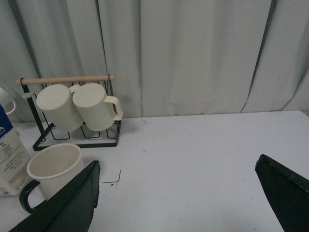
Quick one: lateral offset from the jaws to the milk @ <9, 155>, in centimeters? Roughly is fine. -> Left 26 cm
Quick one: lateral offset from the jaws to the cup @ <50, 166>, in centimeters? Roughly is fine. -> Left 22 cm
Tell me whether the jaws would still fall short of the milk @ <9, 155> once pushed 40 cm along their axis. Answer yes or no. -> No
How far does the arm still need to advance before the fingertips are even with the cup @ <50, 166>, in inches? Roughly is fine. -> About 9 in
